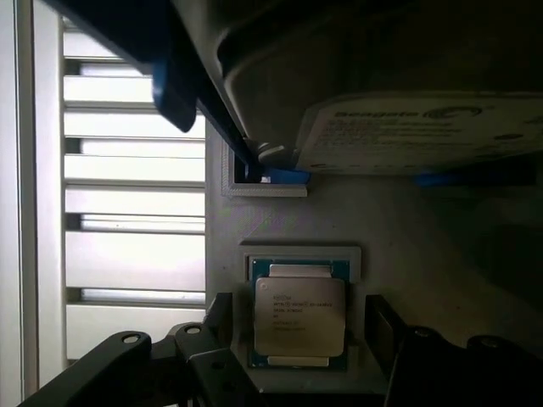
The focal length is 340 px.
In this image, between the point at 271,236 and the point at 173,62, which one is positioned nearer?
the point at 173,62

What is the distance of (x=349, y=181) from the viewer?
163mm

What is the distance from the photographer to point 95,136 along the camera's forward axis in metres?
0.172

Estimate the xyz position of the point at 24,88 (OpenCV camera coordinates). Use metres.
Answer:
(-0.129, -0.062, 0.173)

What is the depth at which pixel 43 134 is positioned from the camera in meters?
0.173

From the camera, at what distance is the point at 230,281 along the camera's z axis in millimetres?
167

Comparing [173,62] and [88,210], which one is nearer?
[173,62]

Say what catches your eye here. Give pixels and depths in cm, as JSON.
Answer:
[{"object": "matte pale grey plastic holder", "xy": [307, 252], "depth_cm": 15.6}]

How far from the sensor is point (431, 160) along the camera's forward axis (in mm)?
107

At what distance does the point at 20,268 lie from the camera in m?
0.176

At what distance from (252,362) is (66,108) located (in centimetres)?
16.0

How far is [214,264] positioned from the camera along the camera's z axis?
0.550 ft

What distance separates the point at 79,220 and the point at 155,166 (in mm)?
52

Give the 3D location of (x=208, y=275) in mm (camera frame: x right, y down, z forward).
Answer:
(-31, 34, 168)

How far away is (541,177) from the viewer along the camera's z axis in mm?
160

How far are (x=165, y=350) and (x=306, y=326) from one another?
0.075 m

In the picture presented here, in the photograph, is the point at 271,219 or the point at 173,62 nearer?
the point at 173,62
